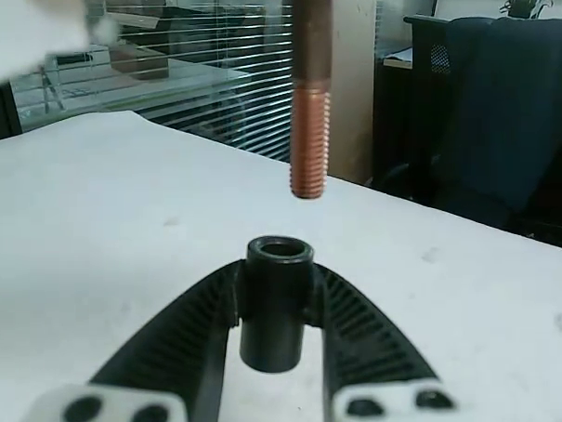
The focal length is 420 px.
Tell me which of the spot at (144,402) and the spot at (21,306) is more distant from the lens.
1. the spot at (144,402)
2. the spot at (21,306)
2

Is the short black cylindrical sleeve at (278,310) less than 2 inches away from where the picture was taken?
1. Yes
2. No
2

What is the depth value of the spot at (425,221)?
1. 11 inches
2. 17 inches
2

